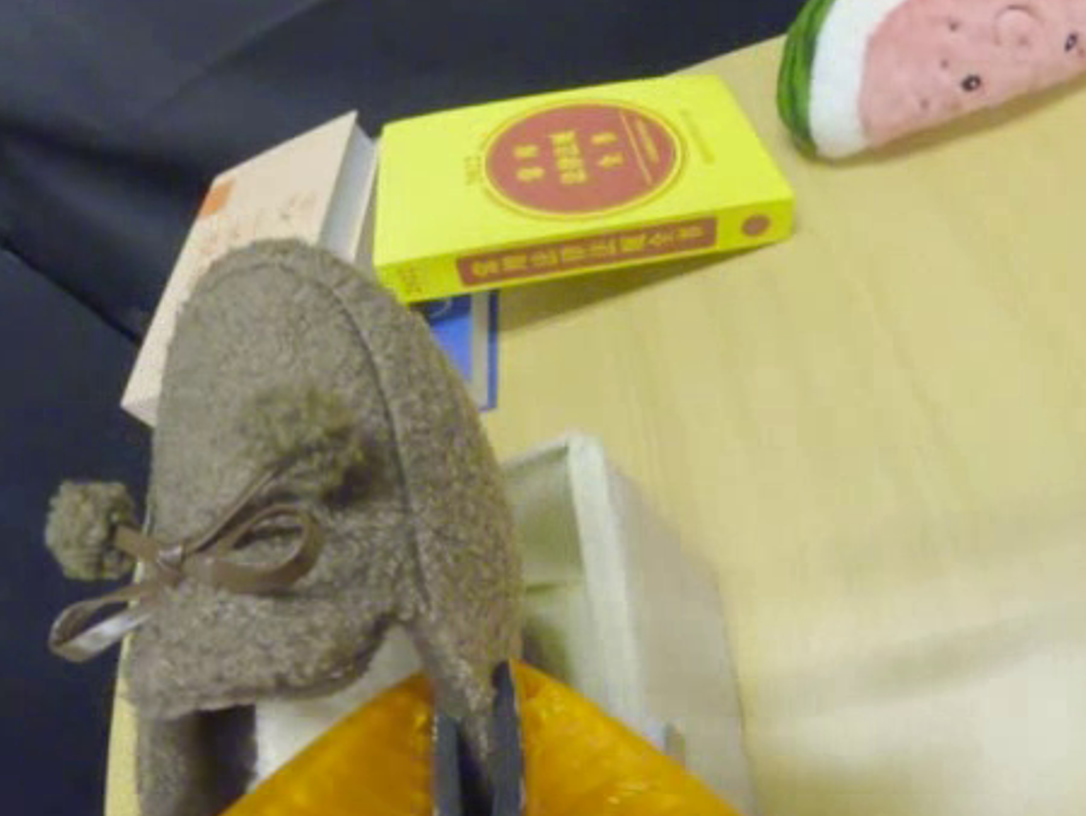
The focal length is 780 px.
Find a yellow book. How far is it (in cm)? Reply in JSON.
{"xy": [611, 175], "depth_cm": 48.2}
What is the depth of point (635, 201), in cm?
46.3
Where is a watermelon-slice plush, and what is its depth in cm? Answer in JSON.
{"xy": [985, 1], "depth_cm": 38.4}
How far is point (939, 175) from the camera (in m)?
0.46
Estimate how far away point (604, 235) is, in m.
0.46
